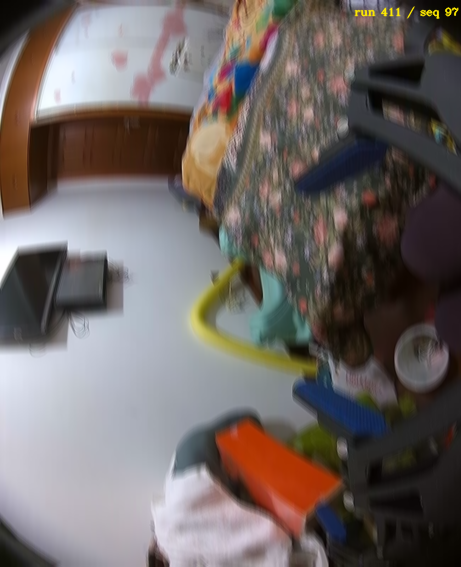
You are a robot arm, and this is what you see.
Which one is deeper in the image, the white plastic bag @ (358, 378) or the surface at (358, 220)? white plastic bag @ (358, 378)
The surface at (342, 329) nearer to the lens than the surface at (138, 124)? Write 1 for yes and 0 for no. 1
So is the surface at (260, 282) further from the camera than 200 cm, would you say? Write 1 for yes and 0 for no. 0
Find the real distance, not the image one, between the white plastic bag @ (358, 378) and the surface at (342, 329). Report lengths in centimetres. 35.0
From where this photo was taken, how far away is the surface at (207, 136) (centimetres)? 69.4
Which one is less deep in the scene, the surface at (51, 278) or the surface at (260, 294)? surface at (51, 278)
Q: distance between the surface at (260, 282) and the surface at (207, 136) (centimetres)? 95.3
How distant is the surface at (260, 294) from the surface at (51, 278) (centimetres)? 128.5
